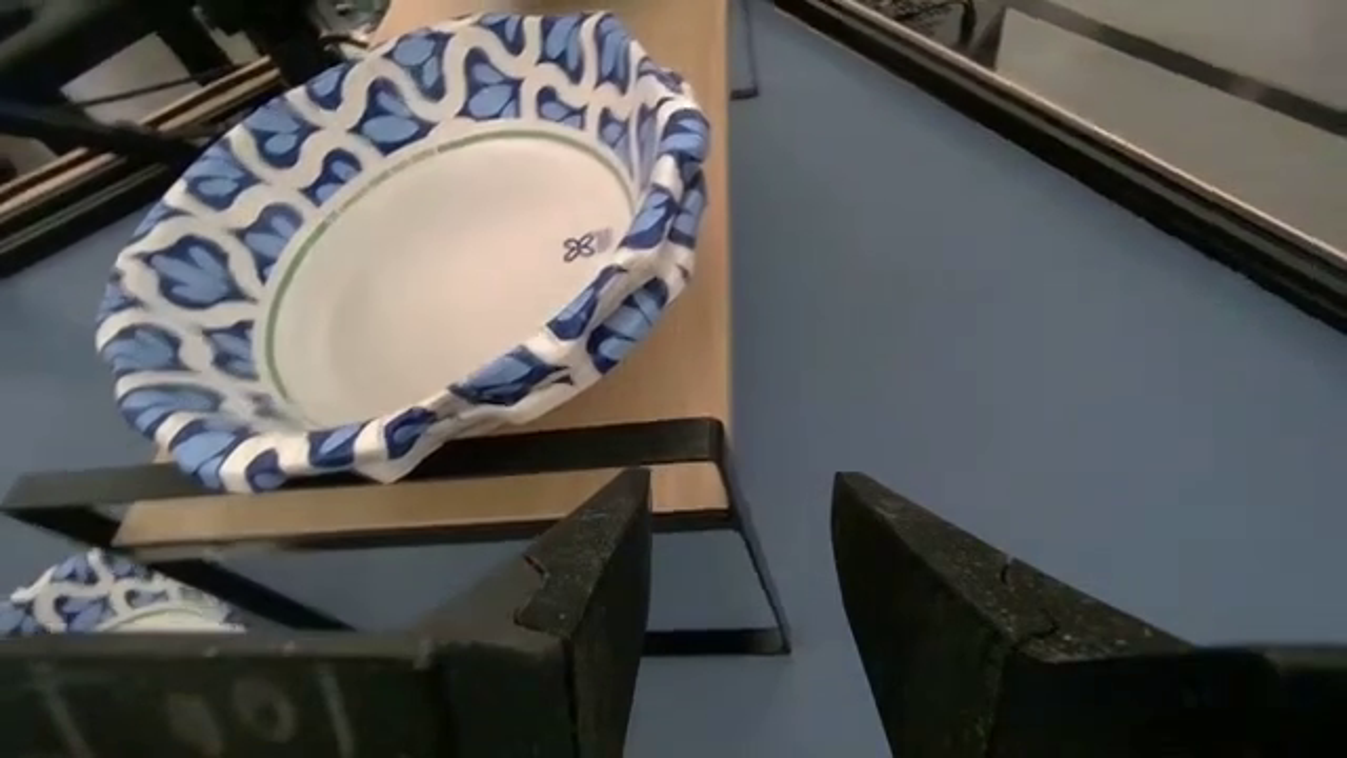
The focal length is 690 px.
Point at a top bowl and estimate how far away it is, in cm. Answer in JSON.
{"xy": [405, 262], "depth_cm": 20.8}
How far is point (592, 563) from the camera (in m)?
0.07
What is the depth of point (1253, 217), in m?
0.36
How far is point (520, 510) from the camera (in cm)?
18.9
